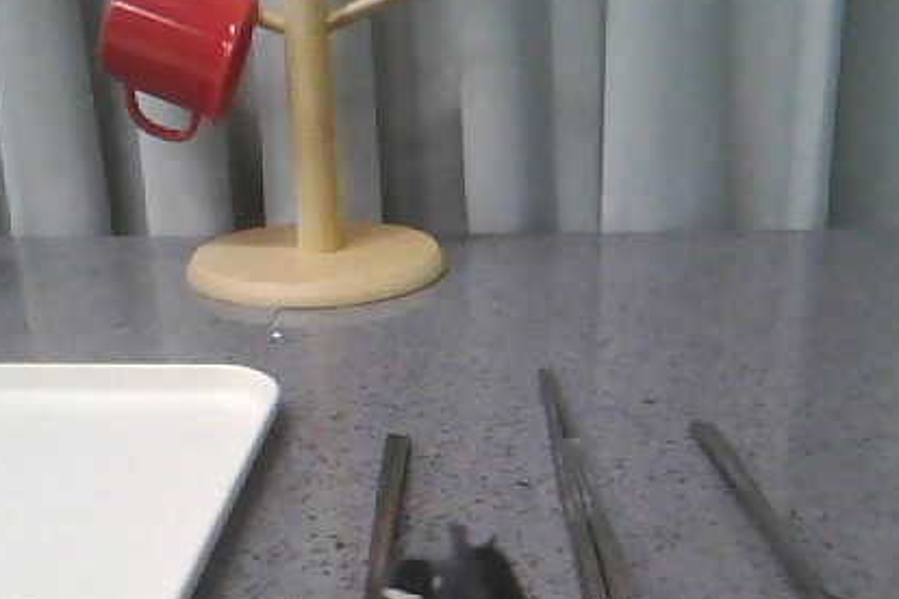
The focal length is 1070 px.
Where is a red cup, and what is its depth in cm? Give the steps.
Location: (176, 31)
Opposite edges: (101, 31), (238, 76)
Span in the image = √((238 - 101)² + (76 - 31)²) = 144 px
Actual span ≈ 7.4 cm
Distance from the camera = focal length · actual span / span in the image = 1070 · 7.4 / 144 = 55.0 cm
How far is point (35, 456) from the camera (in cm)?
39.7
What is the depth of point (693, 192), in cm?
69.3
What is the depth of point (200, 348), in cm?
51.3
